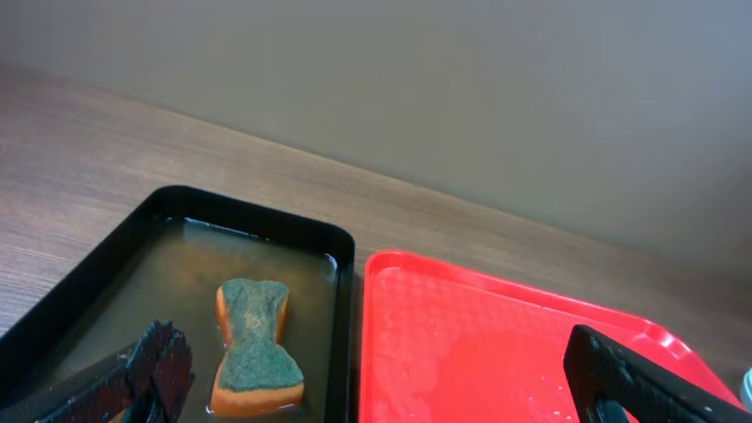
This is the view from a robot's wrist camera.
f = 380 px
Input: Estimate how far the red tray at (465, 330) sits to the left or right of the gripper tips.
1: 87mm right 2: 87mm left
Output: 1
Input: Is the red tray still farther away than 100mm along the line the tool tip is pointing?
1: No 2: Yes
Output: 2
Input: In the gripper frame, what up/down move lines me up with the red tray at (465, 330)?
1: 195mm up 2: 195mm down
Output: 2
